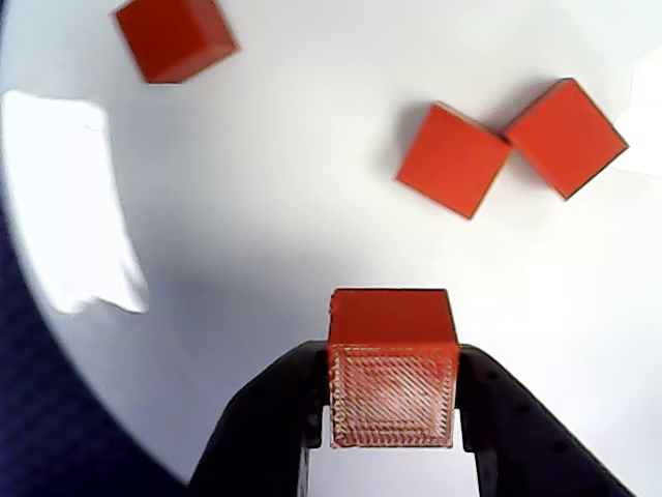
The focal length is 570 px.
How far off is the spot at pixel <588, 352> from whoever took this picture? Use cm. Round it. Digits only.

17

What is the distance between the camera and the spot at pixel <555, 204>? Use cm. Round it. Digits only.

16

The spot at pixel <575, 378> is how far from the camera? Use cm. Round it. Digits only.

17

For this image, determine the depth of the spot at pixel <581, 275>. Use cm. Round it. Digits only.

16

Could you tell me how far apart the spot at pixel <575, 378> and the spot at pixel <581, 275> really are? Use cm. Round it. Digits only.

4

Please report the distance between the lens and the spot at pixel <632, 271>. Use cm. Round it. Digits only.

16

depth from camera for the spot at pixel <641, 375>
Use cm. Round it. Digits only.

17

Less than 7.3 cm between the lens and the spot at pixel <505, 271>?

no

